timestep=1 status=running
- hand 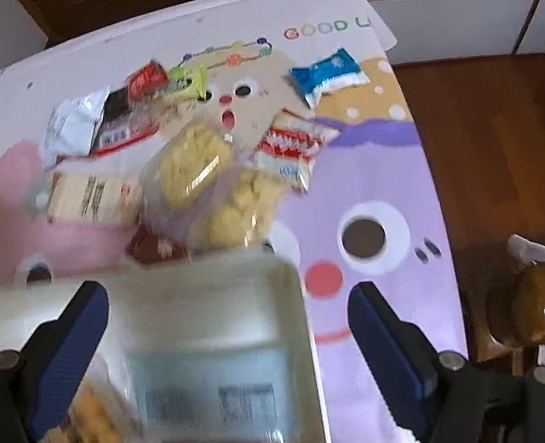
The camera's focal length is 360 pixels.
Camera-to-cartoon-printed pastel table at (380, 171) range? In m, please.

0.332 m

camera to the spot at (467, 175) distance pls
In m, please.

1.016 m

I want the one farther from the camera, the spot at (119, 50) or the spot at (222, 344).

the spot at (119, 50)

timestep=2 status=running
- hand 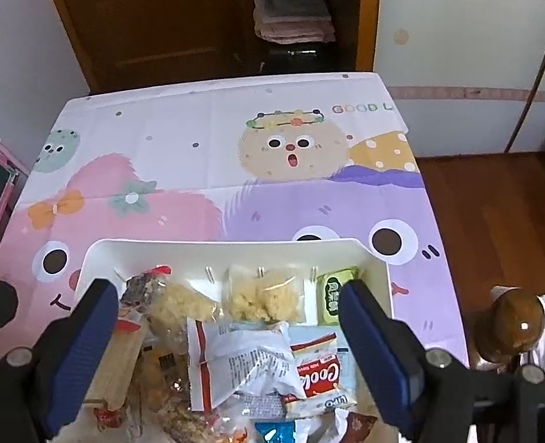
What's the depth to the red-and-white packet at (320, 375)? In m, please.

0.321 m

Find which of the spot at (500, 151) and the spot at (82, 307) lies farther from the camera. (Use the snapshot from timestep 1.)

the spot at (500, 151)

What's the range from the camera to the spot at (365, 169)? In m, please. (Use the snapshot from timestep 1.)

0.334 m

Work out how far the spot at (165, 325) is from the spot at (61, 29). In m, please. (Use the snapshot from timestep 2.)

1.645 m

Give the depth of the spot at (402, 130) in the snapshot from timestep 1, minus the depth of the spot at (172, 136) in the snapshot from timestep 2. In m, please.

-0.237 m

